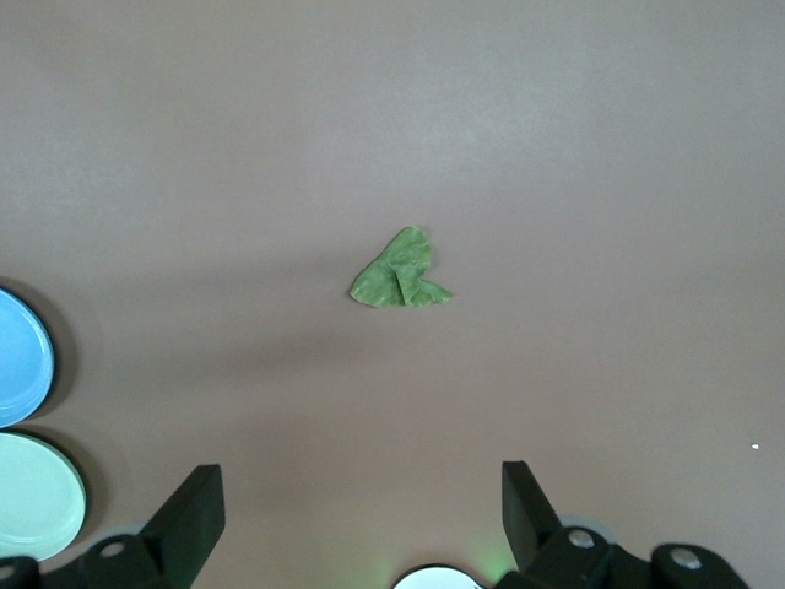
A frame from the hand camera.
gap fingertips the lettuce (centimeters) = 43.3
